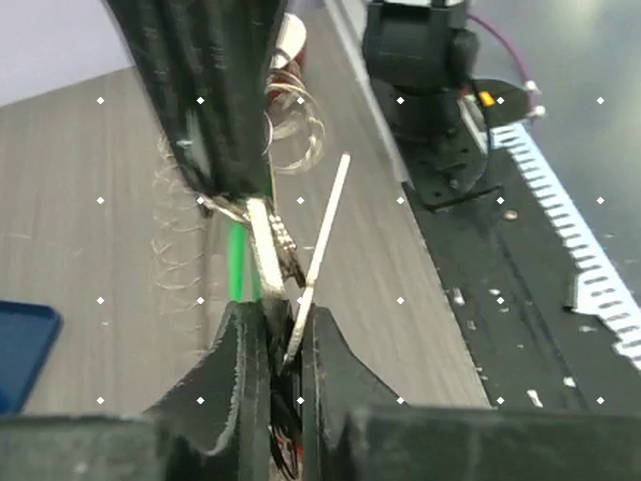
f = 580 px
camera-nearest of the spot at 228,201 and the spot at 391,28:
The spot at 228,201
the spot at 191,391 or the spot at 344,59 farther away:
The spot at 344,59
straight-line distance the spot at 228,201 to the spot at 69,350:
434mm
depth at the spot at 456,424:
35mm
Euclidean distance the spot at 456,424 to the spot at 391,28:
455mm
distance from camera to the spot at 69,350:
496mm
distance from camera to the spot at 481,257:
480mm
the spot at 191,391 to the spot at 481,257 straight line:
421mm
